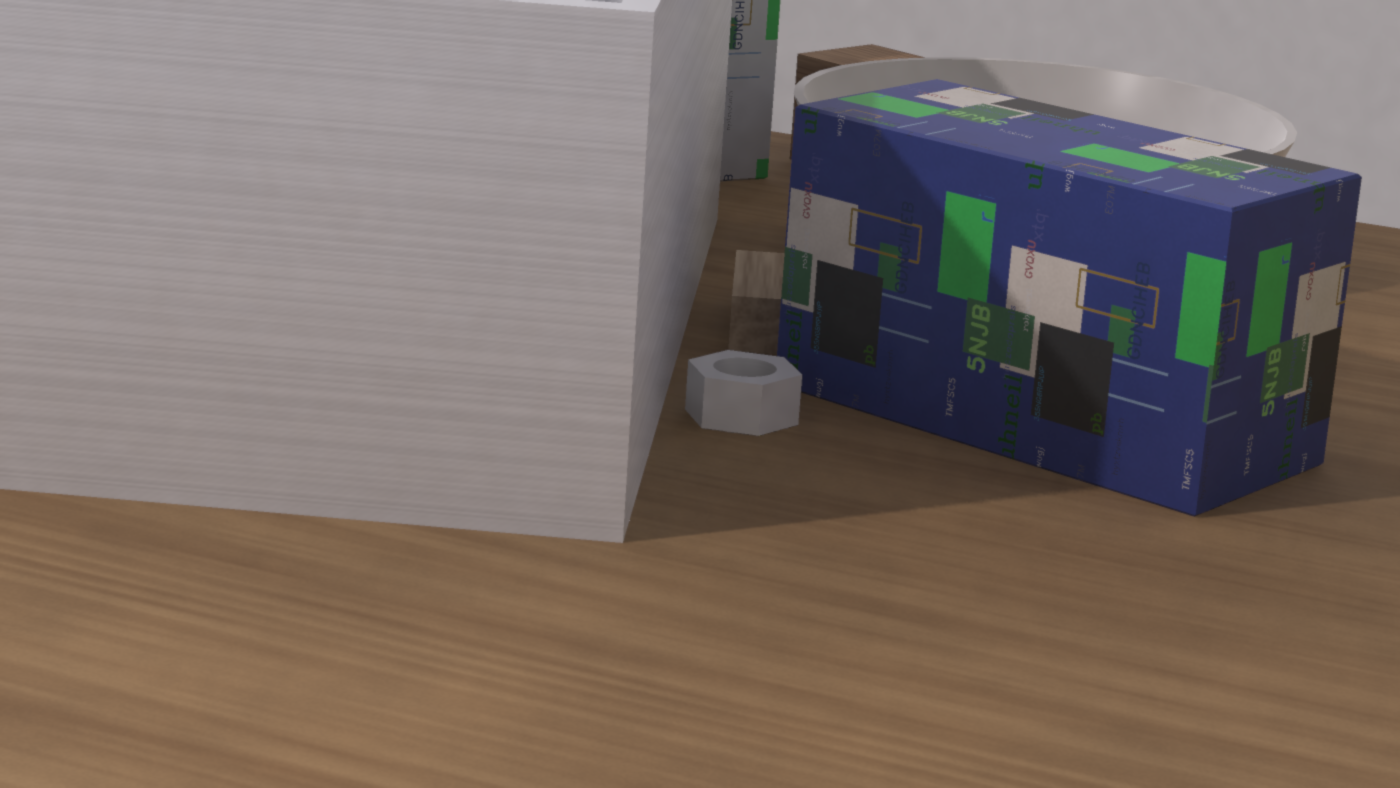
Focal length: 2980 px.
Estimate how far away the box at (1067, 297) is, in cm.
76.0
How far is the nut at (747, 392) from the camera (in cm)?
76.5
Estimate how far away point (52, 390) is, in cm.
66.7
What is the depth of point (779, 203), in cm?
97.9
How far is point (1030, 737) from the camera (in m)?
0.580
